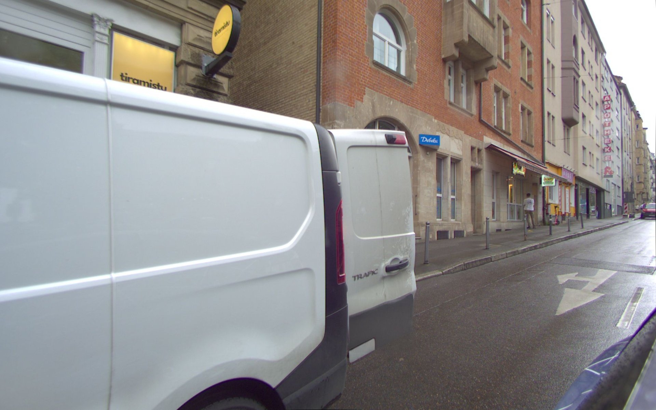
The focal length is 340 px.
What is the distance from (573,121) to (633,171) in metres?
45.7

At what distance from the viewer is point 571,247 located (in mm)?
11773

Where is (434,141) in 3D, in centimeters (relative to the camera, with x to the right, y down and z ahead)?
(368, -192, 1132)

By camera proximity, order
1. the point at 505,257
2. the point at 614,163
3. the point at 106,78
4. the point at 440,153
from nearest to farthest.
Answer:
1. the point at 106,78
2. the point at 505,257
3. the point at 440,153
4. the point at 614,163

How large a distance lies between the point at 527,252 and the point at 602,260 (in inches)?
72.6

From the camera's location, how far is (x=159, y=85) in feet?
4.42

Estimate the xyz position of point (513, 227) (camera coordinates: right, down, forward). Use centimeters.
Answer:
(953, 128, 1700)

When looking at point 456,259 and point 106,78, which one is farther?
point 456,259

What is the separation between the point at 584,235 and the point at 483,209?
5.72m

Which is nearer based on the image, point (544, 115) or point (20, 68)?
point (20, 68)

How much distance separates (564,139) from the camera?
24653 mm

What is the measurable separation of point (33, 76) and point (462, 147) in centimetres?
1397

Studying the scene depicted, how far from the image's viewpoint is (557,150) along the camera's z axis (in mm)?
23089

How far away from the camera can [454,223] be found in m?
12.7

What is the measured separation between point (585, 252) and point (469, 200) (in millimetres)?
4298

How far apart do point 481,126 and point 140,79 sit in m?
15.7

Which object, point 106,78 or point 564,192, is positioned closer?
point 106,78

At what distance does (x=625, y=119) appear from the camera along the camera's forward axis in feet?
164

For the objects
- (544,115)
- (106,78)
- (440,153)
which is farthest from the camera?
(544,115)

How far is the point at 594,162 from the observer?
3127cm

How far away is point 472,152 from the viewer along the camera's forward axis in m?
14.5

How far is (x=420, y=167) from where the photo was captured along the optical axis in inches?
444

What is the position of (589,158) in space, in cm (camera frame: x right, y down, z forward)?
(2318, -360, 2959)
